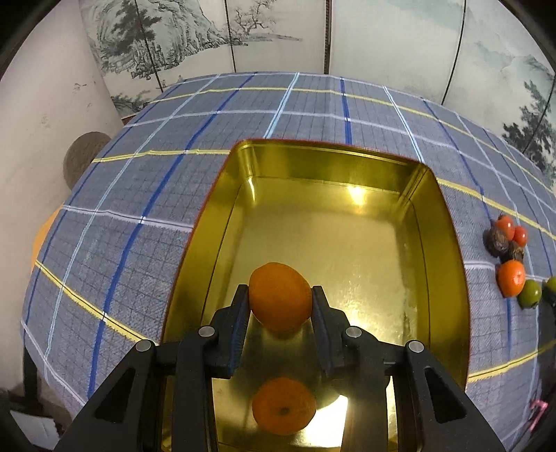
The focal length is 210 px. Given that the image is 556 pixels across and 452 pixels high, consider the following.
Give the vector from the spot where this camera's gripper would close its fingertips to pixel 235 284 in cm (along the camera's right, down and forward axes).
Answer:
(-3.2, 0.2, 2.4)

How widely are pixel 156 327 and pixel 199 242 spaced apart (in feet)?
0.273

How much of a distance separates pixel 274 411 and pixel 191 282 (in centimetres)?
9.1

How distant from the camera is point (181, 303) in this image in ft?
0.361

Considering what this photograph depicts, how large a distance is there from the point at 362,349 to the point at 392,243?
129 mm

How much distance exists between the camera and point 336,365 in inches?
2.37

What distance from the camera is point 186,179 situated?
21.8cm

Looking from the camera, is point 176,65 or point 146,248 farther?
point 176,65

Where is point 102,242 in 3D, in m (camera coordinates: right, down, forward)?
(-0.199, 0.008, 0.181)

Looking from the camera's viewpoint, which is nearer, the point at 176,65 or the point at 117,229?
the point at 117,229

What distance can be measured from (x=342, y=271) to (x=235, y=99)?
340mm

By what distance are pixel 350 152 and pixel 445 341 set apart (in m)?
0.166

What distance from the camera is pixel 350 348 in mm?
67

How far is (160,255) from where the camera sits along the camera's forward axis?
17.1cm

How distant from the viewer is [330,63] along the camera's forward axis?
0.576m

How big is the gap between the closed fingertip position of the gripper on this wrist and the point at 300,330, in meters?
0.035

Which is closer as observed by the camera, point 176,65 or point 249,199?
point 249,199

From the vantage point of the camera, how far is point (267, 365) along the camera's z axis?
4.87 inches

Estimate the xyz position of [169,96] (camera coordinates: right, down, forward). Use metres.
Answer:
(-0.264, -0.336, 0.385)

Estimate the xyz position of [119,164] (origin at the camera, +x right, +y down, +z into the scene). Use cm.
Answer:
(-24.9, -11.0, 25.2)

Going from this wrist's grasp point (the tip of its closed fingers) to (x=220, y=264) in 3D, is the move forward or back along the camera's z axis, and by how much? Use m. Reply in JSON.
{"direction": "forward", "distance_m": 0.032}

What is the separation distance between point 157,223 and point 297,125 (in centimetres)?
21.3

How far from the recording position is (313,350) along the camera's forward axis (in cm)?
12.8

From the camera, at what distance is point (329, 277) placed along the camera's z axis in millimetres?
154

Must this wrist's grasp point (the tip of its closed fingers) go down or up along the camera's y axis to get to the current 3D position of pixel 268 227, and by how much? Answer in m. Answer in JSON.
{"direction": "up", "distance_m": 0.041}

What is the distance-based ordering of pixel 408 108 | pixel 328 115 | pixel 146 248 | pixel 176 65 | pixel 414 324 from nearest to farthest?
pixel 414 324
pixel 146 248
pixel 328 115
pixel 408 108
pixel 176 65

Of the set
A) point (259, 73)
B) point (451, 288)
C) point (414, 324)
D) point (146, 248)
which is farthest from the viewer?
point (259, 73)
